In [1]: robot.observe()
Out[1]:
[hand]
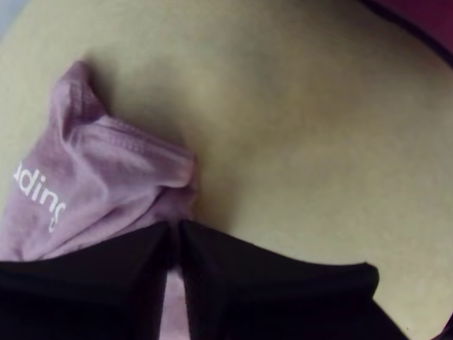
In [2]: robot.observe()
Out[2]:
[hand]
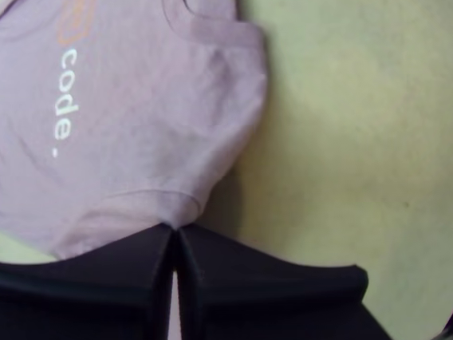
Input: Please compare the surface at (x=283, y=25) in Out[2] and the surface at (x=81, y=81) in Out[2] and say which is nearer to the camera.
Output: surface at (x=283, y=25) in Out[2]
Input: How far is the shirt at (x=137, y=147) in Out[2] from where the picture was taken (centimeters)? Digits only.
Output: 17.1
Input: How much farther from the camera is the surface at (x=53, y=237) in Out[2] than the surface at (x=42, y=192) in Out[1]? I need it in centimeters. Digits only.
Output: 6.4
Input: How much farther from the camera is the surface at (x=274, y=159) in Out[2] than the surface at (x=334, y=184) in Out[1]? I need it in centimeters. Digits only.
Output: 2.9
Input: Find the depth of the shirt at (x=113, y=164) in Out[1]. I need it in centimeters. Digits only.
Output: 12.4
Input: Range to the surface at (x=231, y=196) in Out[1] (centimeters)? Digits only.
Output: 13.4
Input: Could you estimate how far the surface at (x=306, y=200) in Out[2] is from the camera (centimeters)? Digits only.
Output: 14.7
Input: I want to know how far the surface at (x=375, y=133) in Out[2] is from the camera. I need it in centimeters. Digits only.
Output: 13.6
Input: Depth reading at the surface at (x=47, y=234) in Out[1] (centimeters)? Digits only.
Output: 13.6
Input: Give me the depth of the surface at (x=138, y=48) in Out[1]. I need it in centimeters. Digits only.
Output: 13.8
